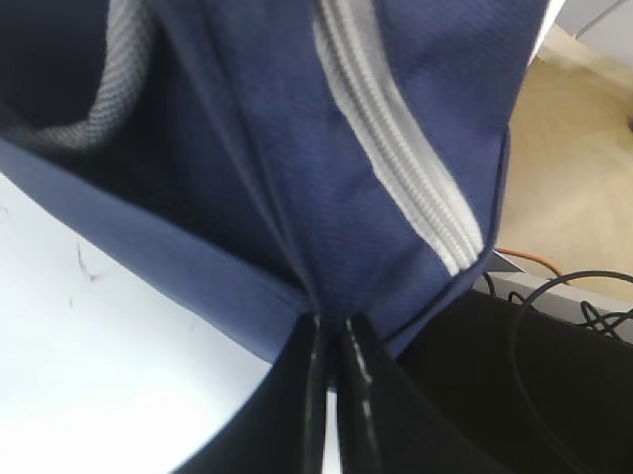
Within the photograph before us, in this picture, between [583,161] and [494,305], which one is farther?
[583,161]

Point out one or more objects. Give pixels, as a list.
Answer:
- navy cloth (303,136)
- zipper (393,148)

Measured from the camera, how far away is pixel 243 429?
0.075 meters

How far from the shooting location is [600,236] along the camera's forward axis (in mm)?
1168

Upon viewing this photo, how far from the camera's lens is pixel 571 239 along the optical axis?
1152 mm

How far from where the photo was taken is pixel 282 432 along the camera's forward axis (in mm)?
74

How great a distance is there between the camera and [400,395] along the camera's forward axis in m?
0.084

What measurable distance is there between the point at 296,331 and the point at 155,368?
19.1cm

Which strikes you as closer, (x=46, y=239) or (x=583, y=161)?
(x=46, y=239)

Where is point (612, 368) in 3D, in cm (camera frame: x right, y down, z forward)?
(31.6, 14.0, 57.0)

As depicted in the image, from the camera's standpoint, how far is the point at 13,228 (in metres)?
0.271

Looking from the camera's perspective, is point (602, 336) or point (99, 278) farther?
point (602, 336)

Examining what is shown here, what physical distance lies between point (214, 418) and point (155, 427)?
0.029m

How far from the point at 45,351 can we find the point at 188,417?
0.077 meters

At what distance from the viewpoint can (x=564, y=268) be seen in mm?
1139

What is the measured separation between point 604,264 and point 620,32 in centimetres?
49.6

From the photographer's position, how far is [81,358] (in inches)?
10.59

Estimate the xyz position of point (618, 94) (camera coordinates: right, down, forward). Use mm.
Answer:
(708, -334, 1225)
